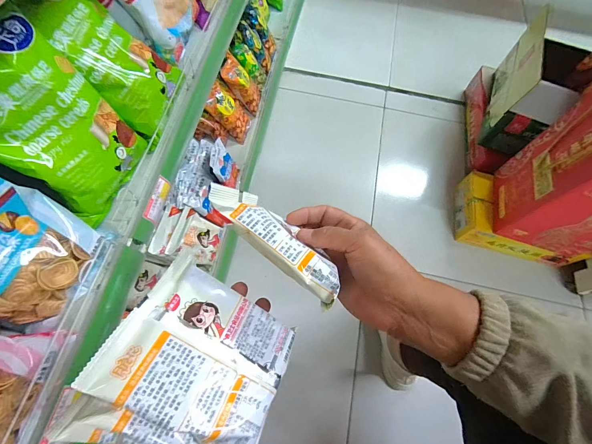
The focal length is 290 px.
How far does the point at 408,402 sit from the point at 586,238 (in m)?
0.560

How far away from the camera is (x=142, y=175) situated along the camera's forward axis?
43.0cm

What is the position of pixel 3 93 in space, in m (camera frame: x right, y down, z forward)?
(-0.286, -0.125, 0.285)

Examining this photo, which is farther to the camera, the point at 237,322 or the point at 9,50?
the point at 9,50

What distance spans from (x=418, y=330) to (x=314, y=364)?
20.76 inches

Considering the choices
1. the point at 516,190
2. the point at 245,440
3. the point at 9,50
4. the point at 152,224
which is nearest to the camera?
the point at 245,440

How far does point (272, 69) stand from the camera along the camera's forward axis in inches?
36.44

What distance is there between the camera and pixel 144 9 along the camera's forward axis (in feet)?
1.390

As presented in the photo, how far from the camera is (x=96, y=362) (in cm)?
18.8

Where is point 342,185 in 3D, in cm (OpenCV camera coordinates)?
(15.5, -12.1, 97.6)

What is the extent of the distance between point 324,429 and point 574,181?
0.732 metres

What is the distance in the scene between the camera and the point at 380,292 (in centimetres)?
23.8

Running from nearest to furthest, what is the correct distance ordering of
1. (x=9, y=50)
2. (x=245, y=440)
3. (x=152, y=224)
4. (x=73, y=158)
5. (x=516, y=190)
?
(x=245, y=440) < (x=9, y=50) < (x=73, y=158) < (x=152, y=224) < (x=516, y=190)

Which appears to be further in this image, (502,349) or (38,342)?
(38,342)

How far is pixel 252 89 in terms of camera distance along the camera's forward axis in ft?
2.743

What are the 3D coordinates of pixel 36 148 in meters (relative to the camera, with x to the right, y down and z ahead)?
(-0.287, -0.081, 0.322)

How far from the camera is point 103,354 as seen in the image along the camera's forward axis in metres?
0.192

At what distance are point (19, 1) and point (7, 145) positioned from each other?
6.87 inches

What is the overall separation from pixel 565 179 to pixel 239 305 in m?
0.697

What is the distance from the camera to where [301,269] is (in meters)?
0.210

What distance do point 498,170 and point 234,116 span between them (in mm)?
745

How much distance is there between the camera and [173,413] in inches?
7.44
